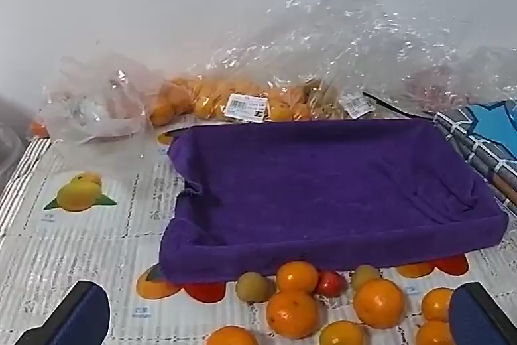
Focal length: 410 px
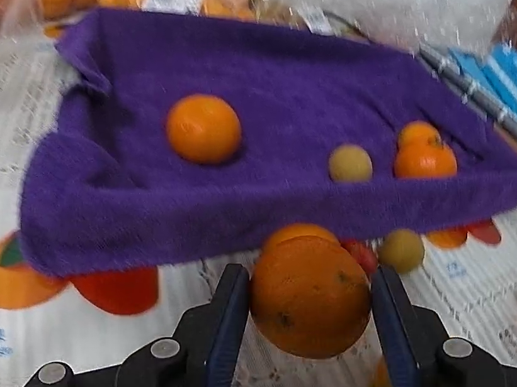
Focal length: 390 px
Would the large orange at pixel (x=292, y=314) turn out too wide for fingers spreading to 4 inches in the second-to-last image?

nope

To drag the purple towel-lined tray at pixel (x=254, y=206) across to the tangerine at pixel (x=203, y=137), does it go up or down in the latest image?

up

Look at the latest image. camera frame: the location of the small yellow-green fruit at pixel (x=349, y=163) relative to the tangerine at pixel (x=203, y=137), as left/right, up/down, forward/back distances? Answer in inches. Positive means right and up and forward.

[3, -1, 1]

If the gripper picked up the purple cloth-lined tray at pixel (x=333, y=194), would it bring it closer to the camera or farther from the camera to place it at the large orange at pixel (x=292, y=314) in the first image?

closer

